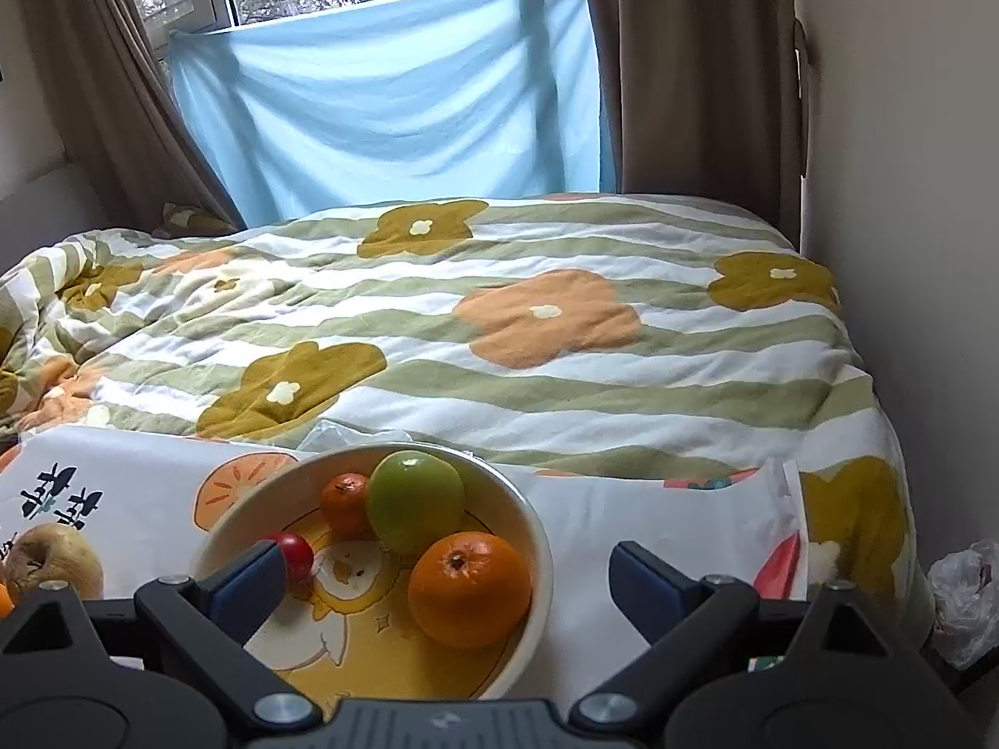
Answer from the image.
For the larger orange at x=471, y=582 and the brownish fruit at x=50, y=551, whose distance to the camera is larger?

It's the brownish fruit.

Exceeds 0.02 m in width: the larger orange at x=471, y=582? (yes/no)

yes

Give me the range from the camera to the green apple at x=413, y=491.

Its depth is about 28.6 cm.

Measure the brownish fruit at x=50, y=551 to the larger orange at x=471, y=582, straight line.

26.7 cm or so.

